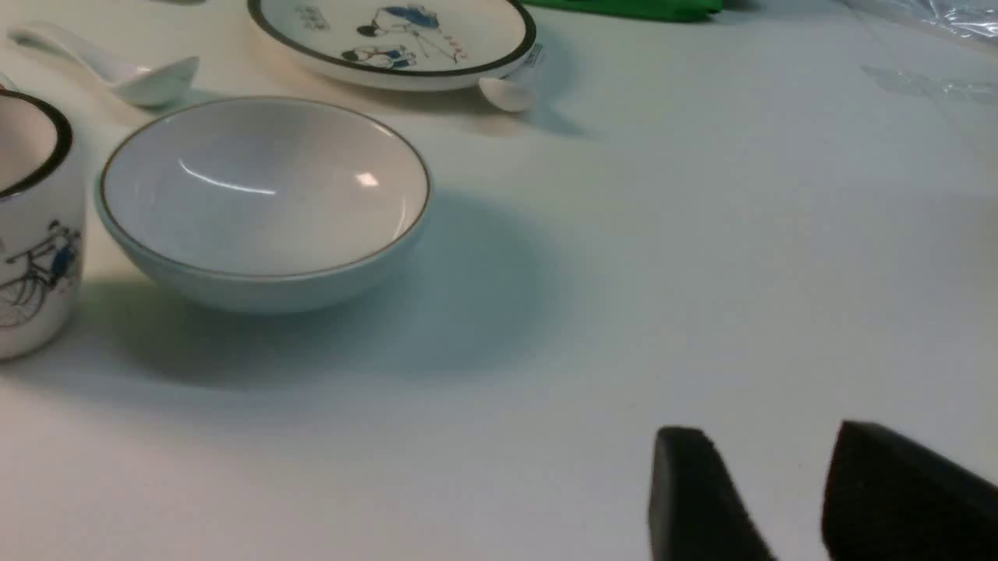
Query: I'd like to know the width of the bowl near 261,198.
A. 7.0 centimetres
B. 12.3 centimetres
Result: B.
